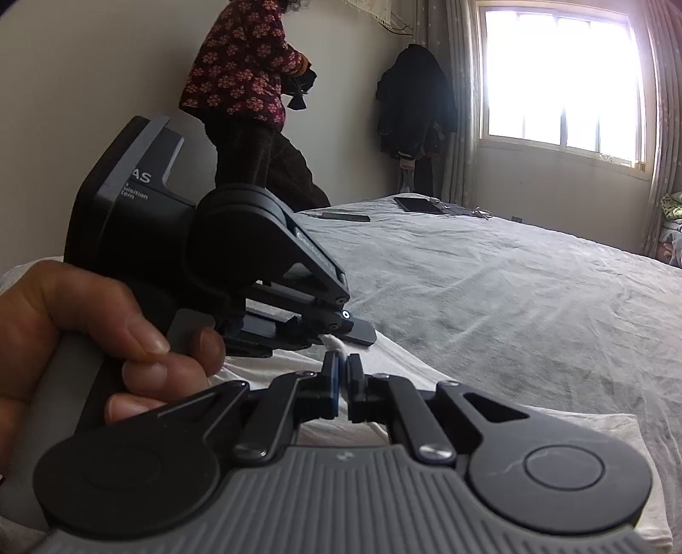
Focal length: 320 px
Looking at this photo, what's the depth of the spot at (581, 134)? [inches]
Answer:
Maybe 66.9 inches.
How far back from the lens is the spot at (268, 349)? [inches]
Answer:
Maybe 7.8 inches.
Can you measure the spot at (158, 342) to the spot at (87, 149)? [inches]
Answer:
I get 53.4 inches.
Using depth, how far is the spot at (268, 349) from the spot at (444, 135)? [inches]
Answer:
About 94.1 inches apart.
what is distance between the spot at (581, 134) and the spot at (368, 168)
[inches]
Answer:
About 68.0 inches apart.
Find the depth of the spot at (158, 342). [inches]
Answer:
I'd say 3.5 inches.
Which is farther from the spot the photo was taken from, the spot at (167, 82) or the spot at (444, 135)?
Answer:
The farther one is the spot at (444, 135).
